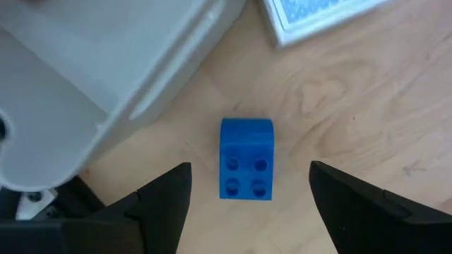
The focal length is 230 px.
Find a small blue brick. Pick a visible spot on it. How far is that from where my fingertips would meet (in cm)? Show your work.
Where the fingertips would meet: pixel (249, 169), depth ~ 11.0 cm
Small blue brick: pixel (246, 159), depth ~ 13.3 cm
Ahead = object depth - fingertip depth = 13.3 - 11.0 = 2.3 cm
Right of the fingertips ~ 0.1 cm
Down from the fingertips ~ -0.2 cm
Straight-line distance = sqrt(ahead**2 + right**2 + down**2) = sqrt(2.3**2 + 0.1**2 + (-0.2)**2) = 2.3 cm
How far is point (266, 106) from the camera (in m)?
0.146
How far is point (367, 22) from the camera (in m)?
0.131
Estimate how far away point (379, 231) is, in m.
0.063
